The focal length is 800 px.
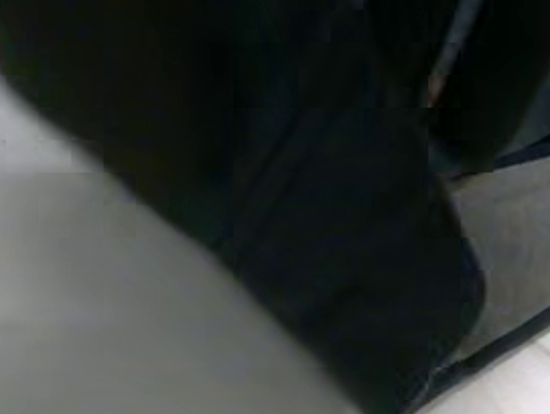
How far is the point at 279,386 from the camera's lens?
139 millimetres

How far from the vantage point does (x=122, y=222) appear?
145 mm

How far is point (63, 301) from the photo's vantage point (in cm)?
13.0

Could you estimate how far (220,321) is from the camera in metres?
0.142

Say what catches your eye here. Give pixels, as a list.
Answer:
- shorts (346, 228)

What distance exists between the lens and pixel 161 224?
0.489 feet

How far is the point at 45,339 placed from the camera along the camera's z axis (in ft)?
0.409

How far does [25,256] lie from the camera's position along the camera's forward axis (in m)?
0.132
